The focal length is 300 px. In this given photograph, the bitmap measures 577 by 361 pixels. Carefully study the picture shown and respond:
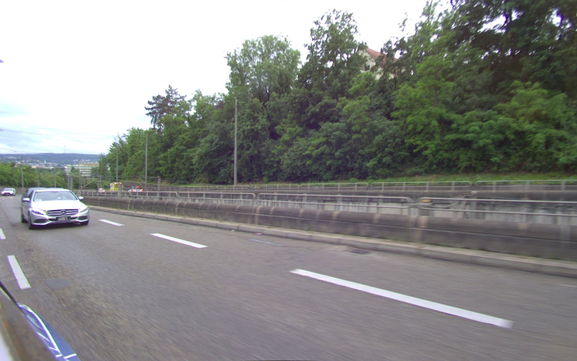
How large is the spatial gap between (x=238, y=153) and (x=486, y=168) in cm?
2899

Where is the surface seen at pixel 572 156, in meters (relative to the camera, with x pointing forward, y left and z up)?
(18.70, -18.02, 1.41)

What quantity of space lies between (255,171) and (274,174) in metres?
2.65

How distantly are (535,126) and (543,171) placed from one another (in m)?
2.97

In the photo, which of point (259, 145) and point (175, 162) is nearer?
point (259, 145)

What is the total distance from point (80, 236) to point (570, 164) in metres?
27.0

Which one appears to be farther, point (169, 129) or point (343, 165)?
point (169, 129)

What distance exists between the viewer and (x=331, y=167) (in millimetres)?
30873

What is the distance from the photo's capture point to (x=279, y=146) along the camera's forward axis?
3818cm

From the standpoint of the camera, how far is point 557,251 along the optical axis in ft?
17.5

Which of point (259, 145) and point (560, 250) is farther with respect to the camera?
point (259, 145)

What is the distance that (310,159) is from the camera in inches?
1260

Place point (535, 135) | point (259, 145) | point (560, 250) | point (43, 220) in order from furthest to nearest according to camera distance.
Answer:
point (259, 145)
point (535, 135)
point (43, 220)
point (560, 250)

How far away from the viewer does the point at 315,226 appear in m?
8.57

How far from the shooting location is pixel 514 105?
68.9 ft

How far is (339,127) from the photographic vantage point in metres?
28.9

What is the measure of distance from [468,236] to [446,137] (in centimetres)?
2001

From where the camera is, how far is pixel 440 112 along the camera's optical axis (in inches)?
916

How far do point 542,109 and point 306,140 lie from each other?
65.3 feet

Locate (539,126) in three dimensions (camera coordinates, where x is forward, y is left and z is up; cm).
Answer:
(2014, -1717, 345)

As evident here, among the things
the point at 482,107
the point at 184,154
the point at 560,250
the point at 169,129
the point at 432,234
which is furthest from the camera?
the point at 169,129

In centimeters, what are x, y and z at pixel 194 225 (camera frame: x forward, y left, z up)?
(1155, 345, -173)

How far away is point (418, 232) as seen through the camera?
6793mm
